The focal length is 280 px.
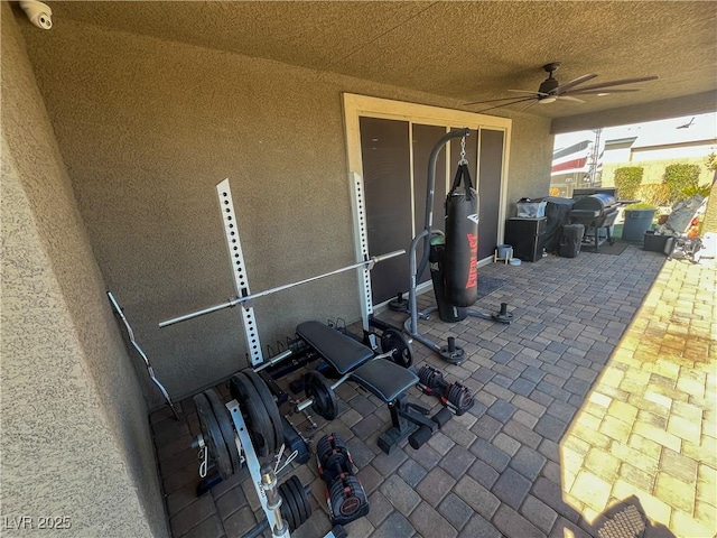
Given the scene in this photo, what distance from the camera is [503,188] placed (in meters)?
5.06

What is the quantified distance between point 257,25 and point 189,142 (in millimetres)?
884

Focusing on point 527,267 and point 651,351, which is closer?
point 651,351

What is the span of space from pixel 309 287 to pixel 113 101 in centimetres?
197

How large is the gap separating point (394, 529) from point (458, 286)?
1798 mm

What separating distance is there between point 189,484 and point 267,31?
2.83 metres

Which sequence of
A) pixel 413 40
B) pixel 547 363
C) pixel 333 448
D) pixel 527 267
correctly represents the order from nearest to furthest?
pixel 333 448 → pixel 413 40 → pixel 547 363 → pixel 527 267

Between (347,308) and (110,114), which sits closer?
(110,114)

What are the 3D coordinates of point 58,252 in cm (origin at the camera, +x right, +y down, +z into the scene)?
(-93, -5, 87)

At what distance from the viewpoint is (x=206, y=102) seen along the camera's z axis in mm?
2025

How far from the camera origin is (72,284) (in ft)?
3.01

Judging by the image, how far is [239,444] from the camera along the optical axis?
4.25 ft

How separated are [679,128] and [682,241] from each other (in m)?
10.5

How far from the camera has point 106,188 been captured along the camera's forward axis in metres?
1.78

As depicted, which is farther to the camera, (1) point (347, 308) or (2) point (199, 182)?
(1) point (347, 308)

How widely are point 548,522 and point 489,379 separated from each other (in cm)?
102

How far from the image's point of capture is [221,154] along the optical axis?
7.04ft

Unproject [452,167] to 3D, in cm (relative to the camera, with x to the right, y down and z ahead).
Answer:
(138, -149, 412)

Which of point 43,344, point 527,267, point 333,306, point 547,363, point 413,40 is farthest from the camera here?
point 527,267

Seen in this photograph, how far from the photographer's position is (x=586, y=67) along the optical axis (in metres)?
2.89

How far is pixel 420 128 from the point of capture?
356cm

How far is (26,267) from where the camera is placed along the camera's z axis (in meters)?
0.64

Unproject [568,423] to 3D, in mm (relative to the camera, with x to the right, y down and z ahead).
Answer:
(1407, 1031, 1874)
